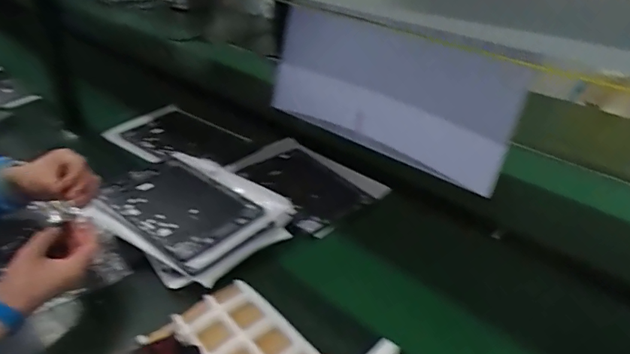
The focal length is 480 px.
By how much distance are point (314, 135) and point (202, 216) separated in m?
0.38

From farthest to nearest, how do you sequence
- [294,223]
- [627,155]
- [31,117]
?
[627,155] > [31,117] > [294,223]

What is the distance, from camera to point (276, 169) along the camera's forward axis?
95.4 cm

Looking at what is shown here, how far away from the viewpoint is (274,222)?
0.76 meters

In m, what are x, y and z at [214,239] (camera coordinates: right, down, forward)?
(-0.150, 0.093, 0.711)

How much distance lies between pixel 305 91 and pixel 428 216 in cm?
31.9

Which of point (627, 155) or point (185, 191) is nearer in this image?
point (185, 191)

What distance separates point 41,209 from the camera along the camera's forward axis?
81.8cm

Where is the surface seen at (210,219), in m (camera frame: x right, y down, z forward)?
(-0.164, 0.066, 0.750)

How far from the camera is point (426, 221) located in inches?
32.85

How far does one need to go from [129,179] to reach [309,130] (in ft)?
1.29

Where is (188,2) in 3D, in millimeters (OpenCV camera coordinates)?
(-475, -658, 1796)

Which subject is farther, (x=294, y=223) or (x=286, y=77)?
(x=286, y=77)

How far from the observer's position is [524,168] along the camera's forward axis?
0.93 meters

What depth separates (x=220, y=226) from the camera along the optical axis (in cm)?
73.6

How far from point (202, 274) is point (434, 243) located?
1.369 feet

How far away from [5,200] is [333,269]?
526 millimetres

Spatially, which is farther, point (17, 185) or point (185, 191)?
point (185, 191)

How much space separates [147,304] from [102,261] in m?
0.12

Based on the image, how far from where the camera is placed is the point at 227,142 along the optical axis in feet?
3.38

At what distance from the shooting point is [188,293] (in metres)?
0.67

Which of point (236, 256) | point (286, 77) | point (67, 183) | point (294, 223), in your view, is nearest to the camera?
point (67, 183)

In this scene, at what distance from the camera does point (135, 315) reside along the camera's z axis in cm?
65.7
